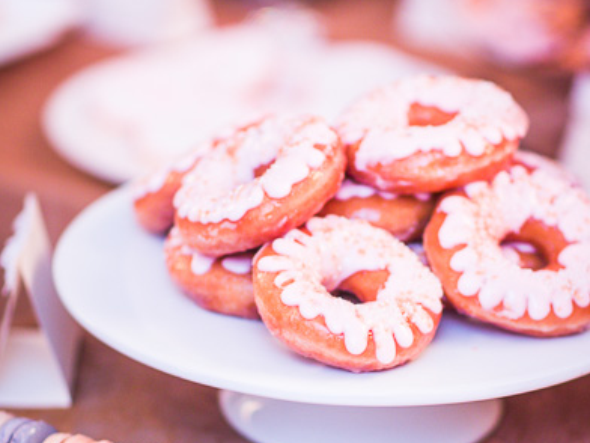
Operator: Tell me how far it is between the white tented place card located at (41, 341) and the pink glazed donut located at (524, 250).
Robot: I get 11 inches.
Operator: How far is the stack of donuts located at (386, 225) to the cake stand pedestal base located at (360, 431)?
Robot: Roughly 4 inches in a straight line.
